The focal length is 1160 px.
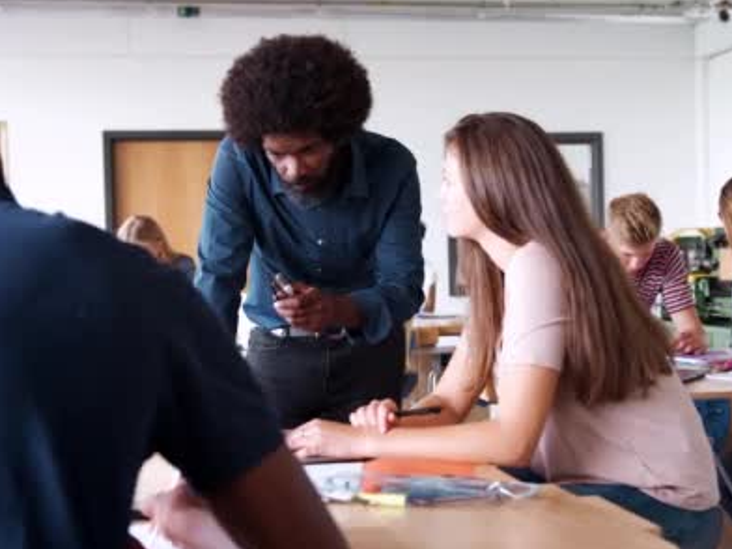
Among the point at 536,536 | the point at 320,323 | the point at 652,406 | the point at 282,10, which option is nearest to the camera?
the point at 536,536

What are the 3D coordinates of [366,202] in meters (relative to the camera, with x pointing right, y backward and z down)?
(0.00, -2.39, -0.15)

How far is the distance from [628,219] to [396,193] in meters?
2.11

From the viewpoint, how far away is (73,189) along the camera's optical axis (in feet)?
28.0

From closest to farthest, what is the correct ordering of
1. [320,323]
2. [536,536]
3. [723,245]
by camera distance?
[536,536], [320,323], [723,245]

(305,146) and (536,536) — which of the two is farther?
(305,146)

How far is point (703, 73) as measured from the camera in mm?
9088

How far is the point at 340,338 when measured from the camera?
2314 millimetres

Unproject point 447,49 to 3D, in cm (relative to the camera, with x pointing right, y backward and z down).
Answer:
(62, -879, -171)

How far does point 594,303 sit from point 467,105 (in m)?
7.18

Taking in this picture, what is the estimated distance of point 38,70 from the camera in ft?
27.6

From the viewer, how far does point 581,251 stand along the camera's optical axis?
6.06ft

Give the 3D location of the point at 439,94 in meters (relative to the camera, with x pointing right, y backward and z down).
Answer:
(0.56, -8.77, -1.37)

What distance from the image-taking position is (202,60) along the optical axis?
337 inches

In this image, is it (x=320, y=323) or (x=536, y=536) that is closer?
(x=536, y=536)

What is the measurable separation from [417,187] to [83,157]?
6460 mm

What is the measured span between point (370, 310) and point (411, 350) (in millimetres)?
2829

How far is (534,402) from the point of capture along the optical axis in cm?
175

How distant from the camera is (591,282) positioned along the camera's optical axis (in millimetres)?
1818

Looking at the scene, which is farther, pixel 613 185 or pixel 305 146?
pixel 613 185

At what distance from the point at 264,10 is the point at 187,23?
1.92 feet

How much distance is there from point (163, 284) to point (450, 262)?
8.11m

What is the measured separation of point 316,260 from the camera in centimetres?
243
